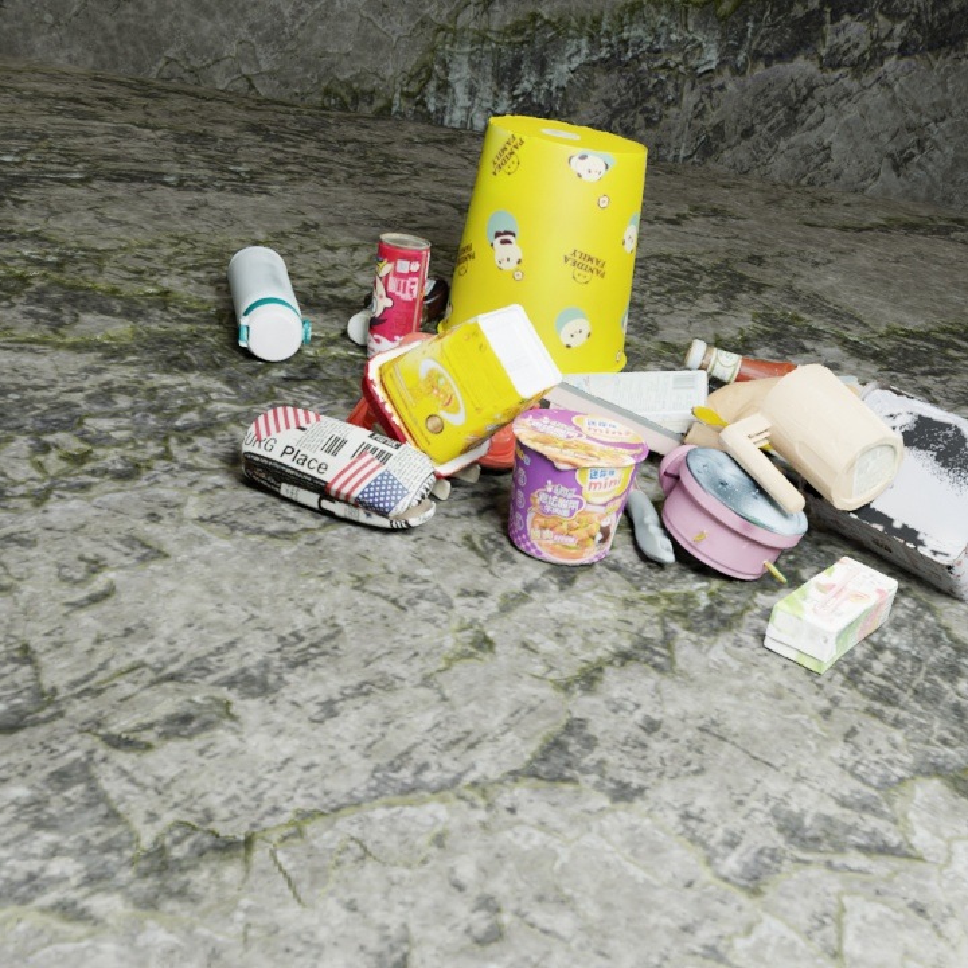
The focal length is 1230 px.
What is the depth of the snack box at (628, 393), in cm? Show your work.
Opposite edges: (561, 383), (707, 383)
Real size across the view ≈ 14.8 cm
Size in pixels = 707 - 561 = 146 px
Distance = focal length · real size / size in pixels = 1230 · 14.8 / 146 = 124.7 cm
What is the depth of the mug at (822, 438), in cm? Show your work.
Opposite edges: (764, 394), (872, 501)
Real size across the view ≈ 12.9 cm
Size in pixels = √((872 - 764)² + (501 - 394)²) = 152 px
Distance = focal length · real size / size in pixels = 1230 · 12.9 / 152 = 104.4 cm
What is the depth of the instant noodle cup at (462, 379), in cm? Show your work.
Opposite edges: (386, 428), (541, 339)
Real size across the view ≈ 14.7 cm
Size in pixels = √((541 - 386)² + (428 - 339)²) = 179 px
Distance = focal length · real size / size in pixels = 1230 · 14.7 / 179 = 101.0 cm
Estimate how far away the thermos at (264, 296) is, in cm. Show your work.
Opposite edges: (259, 246), (277, 361)
Real size across the view ≈ 12.6 cm
Size in pixels = √((277 - 259)² + (361 - 246)²) = 116 px
Distance = focal length · real size / size in pixels = 1230 · 12.6 / 116 = 133.6 cm
